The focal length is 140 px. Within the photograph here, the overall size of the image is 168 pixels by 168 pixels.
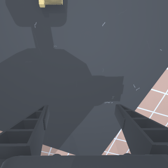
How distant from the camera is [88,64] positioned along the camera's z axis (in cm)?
16.9

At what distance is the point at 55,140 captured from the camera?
208mm

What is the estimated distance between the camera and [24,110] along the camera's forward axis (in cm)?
18.4

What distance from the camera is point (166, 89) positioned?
19.3 cm

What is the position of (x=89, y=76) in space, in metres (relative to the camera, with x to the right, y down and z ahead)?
(0.006, -0.009, 0.175)

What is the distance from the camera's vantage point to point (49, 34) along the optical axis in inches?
6.01

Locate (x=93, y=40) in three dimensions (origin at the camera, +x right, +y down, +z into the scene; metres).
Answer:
(0.010, -0.047, 0.159)

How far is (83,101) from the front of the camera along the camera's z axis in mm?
187

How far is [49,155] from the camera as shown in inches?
8.66

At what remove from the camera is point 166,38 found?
16.6 centimetres

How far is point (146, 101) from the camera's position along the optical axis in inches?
7.76

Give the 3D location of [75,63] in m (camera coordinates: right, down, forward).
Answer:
(-0.011, -0.024, 0.167)

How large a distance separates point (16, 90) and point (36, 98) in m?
0.026
